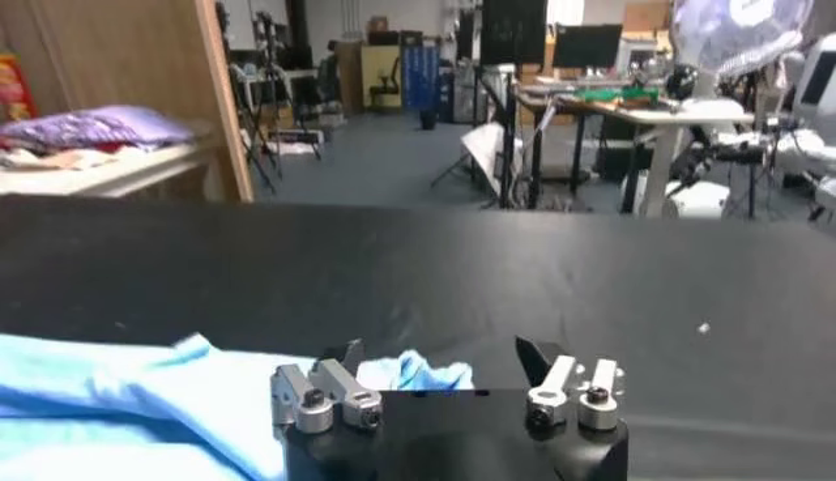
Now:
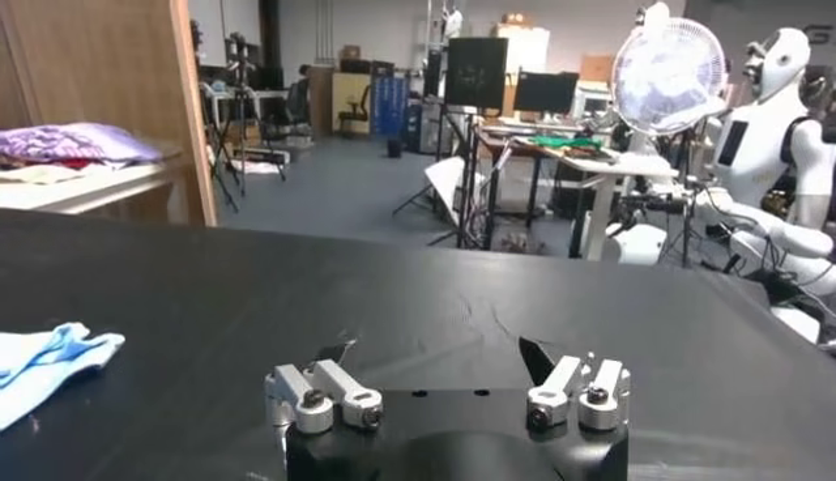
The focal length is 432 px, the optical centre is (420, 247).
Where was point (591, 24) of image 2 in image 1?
out of view
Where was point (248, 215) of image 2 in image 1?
[286, 195]
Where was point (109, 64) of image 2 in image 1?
[137, 47]
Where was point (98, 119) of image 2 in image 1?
[129, 102]
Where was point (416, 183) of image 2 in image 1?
[452, 153]
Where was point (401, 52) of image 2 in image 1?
[430, 19]
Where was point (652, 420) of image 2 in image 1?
[811, 414]
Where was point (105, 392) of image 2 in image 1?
hidden
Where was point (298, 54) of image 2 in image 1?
[325, 31]
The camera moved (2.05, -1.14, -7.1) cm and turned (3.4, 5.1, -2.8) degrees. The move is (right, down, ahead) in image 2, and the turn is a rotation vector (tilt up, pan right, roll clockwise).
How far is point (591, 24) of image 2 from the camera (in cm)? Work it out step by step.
Match in image 1: out of view, so can't triangulate
Depth by eye ≈ 628.1 cm
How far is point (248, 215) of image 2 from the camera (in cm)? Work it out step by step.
Match in image 1: (286, 195)
Lens distortion: small
With the camera's turn undone = (286, 195) rotated by (-3.4, -5.1, 2.8) degrees = (246, 212)
Disparity in y = 212 - 215 = -3 px, too small to triangulate
Depth by eye ≈ 330.7 cm
